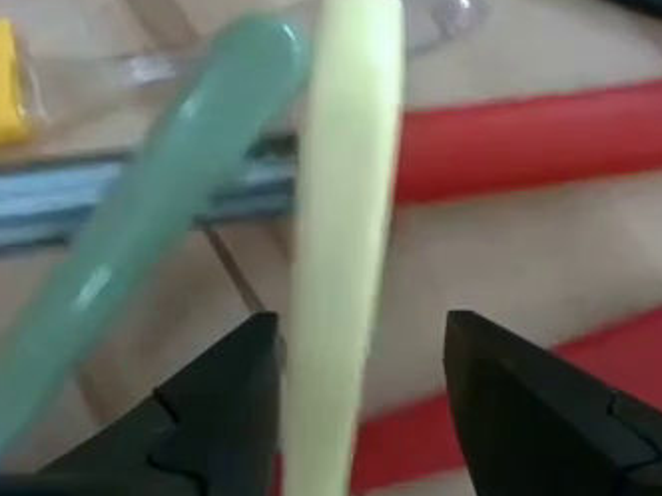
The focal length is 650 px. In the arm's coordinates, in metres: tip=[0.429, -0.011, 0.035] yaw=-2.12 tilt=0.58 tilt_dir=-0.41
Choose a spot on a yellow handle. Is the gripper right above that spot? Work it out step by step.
Yellow handle: pixel (339, 240)
Spot straight below the gripper: (380, 358)
Gap right in the image ≈ -0.006 m
Gap up in the image ≈ 0.017 m
Image right, in the arm's axes = (cos(yaw), sin(yaw)) = (cos(-2.12), sin(-2.12)) = (-0.522, -0.853)
Image up, in the arm's axes = (-sin(yaw), cos(yaw)) = (0.853, -0.522)
Move = gap right × image right + gap up × image up = -0.006 × (-0.522, -0.853) + 0.017 × (0.853, -0.522) = (0.018, -0.004) m
New position = tip + move = (0.429, -0.011) + (0.018, -0.004) = (0.447, -0.015) m
Distance to move = √(0.018² + (-0.004)²) = 0.018 m
Lined up (within 0.02 m)? 0.018 < 0.02, so yes
